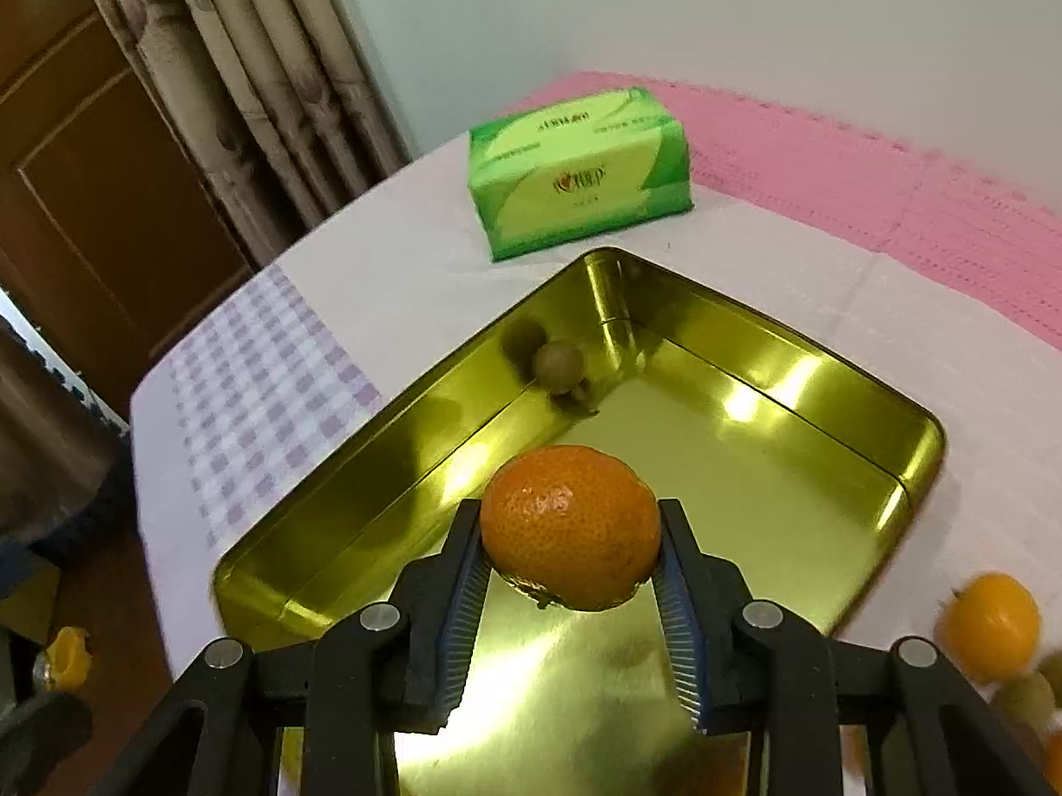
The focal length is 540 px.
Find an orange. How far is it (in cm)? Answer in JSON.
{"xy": [570, 523], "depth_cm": 9.3}
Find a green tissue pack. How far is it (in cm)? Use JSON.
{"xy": [599, 163], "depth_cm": 28.7}
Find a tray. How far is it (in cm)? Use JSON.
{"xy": [801, 468], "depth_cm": 19.6}
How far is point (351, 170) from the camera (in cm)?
105.8
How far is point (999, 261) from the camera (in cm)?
23.5
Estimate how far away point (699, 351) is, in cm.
23.8
